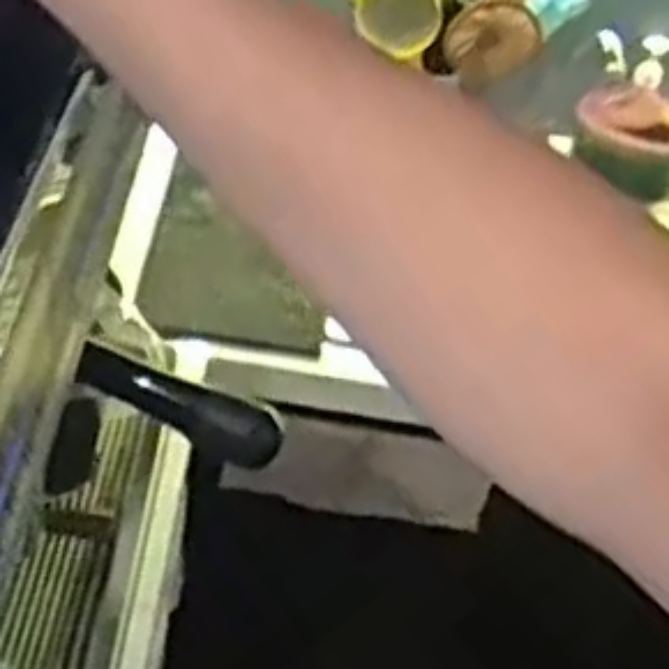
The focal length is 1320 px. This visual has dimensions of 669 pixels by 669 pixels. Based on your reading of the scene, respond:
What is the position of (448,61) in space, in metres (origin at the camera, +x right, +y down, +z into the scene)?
(0.133, -0.323, 1.594)

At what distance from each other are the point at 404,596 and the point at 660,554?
1.301 meters

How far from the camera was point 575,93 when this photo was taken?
1.606 m

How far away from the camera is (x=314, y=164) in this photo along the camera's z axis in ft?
1.288

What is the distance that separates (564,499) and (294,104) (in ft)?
0.460

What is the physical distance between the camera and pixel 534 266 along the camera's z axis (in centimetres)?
37.5

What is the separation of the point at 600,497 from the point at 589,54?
4.113 feet

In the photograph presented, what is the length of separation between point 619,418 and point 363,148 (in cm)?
10.5

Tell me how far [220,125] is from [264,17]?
0.036 m

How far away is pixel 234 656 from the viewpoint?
1761 mm

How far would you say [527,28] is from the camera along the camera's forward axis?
1.543m

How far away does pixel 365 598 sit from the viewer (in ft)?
5.486

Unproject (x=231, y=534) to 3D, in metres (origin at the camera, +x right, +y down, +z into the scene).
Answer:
(-0.134, 0.261, 1.712)

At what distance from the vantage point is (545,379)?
0.380 m

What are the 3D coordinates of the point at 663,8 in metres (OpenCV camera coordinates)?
(0.394, -0.394, 1.659)

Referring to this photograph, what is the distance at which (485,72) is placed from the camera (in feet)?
5.235

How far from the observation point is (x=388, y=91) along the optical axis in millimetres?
392

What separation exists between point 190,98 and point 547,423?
0.144m
